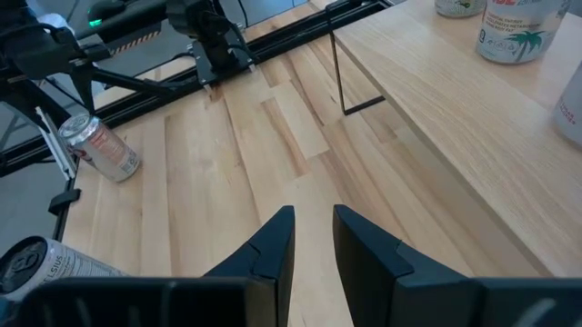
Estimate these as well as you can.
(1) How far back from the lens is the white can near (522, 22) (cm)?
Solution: 23.7 centimeters
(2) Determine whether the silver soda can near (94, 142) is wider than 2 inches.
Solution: Yep
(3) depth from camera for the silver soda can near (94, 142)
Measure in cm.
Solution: 47.2 centimeters
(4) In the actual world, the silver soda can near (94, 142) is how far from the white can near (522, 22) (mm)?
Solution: 559 millimeters
